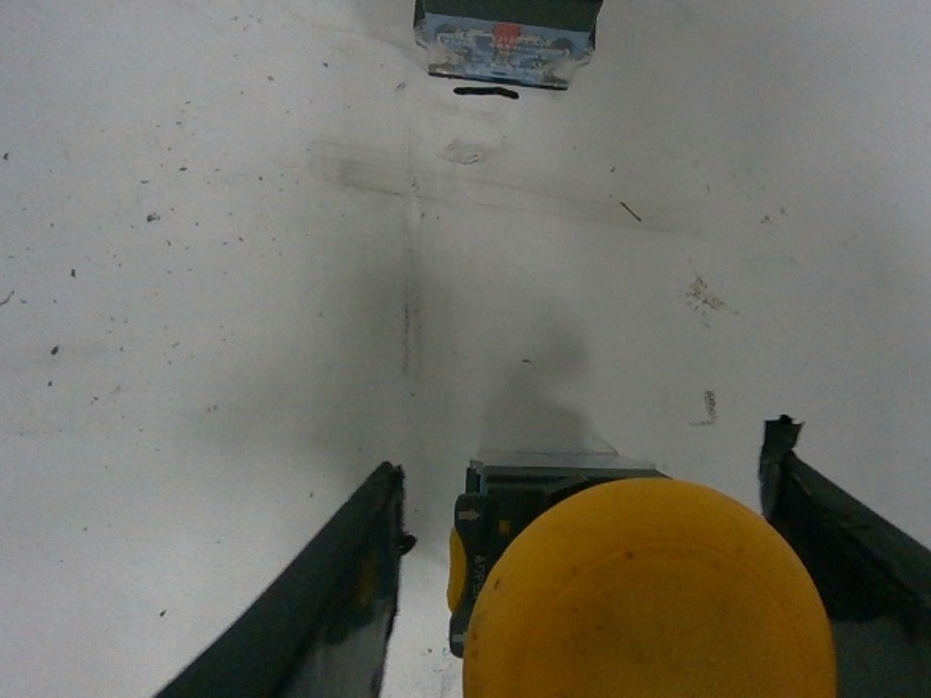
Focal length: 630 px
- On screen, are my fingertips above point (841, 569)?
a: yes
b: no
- a
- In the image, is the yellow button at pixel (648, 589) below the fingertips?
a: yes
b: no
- a
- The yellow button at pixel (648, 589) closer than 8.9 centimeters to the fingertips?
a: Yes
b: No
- a
